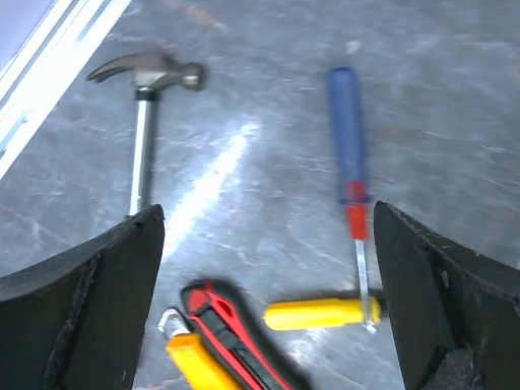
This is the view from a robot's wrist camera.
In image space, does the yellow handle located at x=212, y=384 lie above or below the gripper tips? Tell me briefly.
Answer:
In the photo, the yellow handle located at x=212, y=384 is below the gripper tips.
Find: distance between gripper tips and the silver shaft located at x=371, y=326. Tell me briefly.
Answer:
My estimate: 190 millimeters.
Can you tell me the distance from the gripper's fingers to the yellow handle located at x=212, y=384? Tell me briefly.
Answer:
Roughly 207 millimeters.
